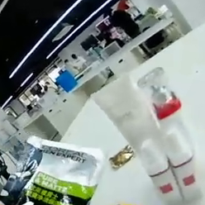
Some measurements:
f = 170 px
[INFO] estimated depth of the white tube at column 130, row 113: 21.7 centimeters
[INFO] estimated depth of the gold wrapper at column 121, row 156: 40.4 centimeters
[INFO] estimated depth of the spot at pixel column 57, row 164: 17.1 centimeters
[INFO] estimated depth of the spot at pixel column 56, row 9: 392.8 centimeters
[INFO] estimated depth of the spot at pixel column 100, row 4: 520.1 centimeters
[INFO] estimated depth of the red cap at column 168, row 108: 20.1 centimeters
